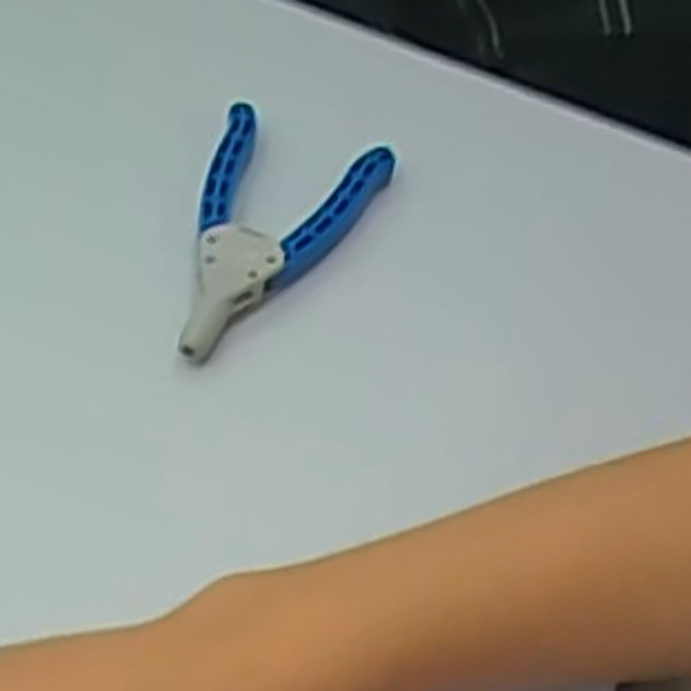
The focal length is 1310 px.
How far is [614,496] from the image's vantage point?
0.40 meters

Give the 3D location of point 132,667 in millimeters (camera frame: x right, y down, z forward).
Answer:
(-53, 81, 323)

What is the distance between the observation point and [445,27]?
2.184ft

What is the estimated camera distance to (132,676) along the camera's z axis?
32.1cm

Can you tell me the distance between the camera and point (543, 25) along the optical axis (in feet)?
2.14

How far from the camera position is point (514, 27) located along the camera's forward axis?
2.156 ft

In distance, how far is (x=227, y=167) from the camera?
51.6cm

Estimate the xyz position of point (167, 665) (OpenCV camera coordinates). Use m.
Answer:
(-0.045, 0.080, 0.324)

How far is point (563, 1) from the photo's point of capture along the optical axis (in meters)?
0.65

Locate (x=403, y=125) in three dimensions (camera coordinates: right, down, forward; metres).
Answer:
(0.025, -0.098, 0.595)

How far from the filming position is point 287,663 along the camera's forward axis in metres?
0.33

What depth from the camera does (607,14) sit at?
635 millimetres
